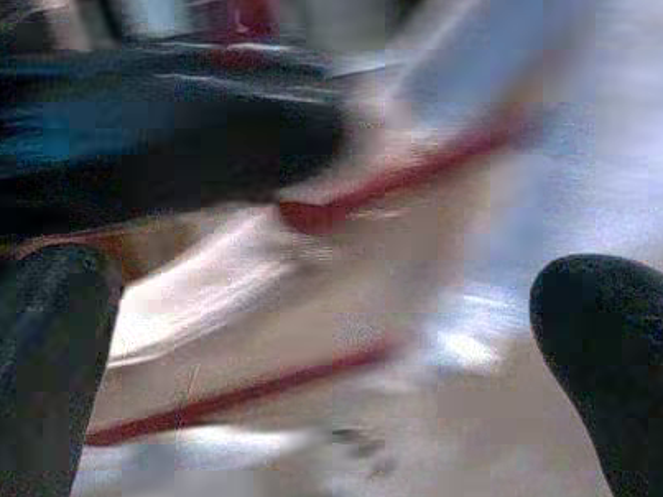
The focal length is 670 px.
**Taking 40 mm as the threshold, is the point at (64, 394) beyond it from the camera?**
yes

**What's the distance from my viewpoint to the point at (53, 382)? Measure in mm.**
roughly 74 mm

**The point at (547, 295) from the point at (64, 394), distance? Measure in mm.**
roughly 71 mm

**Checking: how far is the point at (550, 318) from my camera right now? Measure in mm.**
roughly 103 mm

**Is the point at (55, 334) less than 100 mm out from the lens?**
yes

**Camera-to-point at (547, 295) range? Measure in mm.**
roughly 104 mm

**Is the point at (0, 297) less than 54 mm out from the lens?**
no

